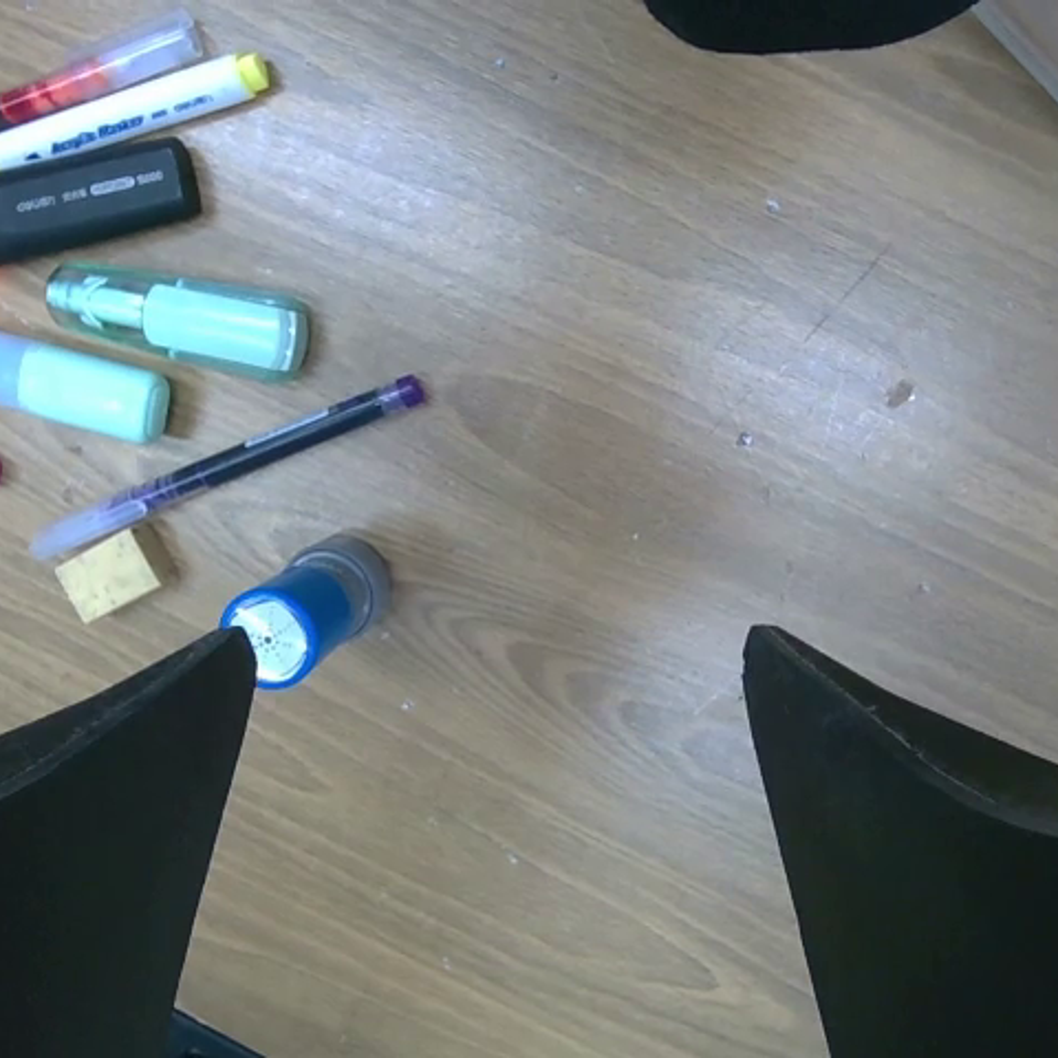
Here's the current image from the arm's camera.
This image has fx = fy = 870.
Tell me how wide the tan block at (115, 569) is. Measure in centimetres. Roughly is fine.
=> 2 cm
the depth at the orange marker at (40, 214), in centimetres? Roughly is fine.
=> 26 cm
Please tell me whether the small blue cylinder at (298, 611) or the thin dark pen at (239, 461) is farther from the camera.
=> the thin dark pen
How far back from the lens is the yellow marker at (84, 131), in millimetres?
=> 263 mm
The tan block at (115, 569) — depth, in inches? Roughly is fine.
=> 11 in
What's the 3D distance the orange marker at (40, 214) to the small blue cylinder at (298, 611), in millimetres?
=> 155 mm
